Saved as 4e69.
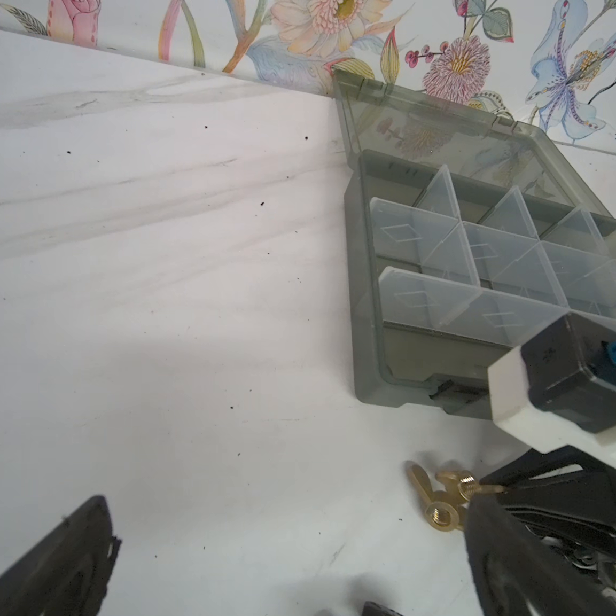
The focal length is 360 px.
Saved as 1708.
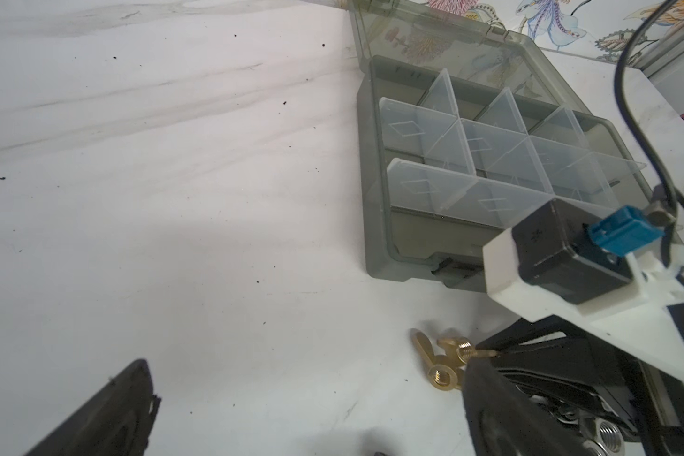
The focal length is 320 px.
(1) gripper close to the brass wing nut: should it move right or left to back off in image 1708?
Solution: left
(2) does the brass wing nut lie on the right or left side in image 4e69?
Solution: right
